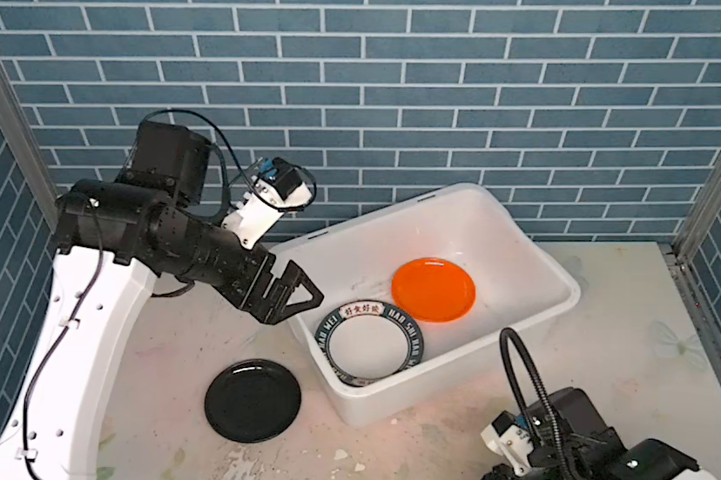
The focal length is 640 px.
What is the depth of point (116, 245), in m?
0.48
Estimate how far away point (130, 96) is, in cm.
102.6
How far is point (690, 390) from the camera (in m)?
1.05
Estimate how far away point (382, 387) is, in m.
0.86
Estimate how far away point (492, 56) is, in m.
0.97
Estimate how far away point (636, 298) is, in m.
1.23
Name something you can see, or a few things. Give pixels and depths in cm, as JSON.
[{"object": "orange round plate", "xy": [429, 290], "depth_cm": 115.3}, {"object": "black round plate", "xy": [247, 400], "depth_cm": 99.4}]
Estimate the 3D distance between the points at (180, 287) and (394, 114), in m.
0.56
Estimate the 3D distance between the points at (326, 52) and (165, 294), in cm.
52.9
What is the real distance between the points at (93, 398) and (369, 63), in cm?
70.7
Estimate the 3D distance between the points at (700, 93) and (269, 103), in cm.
69.2
